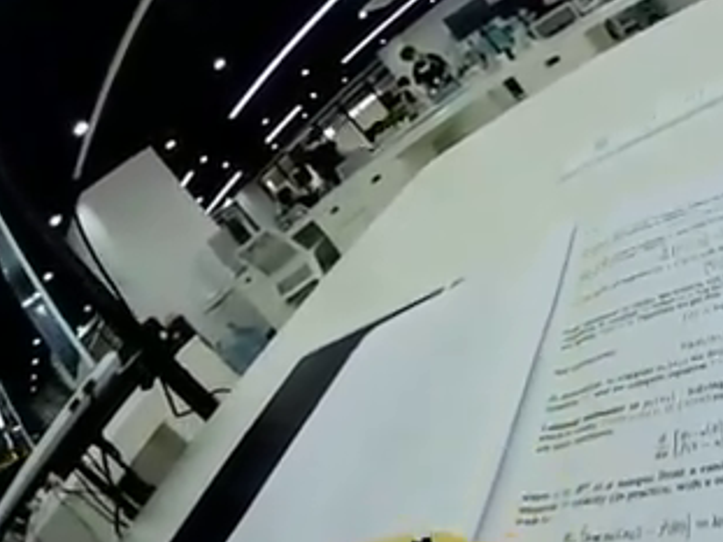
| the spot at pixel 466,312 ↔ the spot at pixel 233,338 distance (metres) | 4.13 |
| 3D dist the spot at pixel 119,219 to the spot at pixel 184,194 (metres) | 0.74 |
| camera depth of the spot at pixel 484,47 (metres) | 4.99 |
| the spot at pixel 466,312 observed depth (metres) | 0.26 |
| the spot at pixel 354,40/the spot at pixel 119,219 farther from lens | spot at pixel 354,40 |
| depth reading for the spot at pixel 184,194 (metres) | 4.78 |
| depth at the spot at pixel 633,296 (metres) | 0.15 |
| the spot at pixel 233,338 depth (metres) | 4.17 |
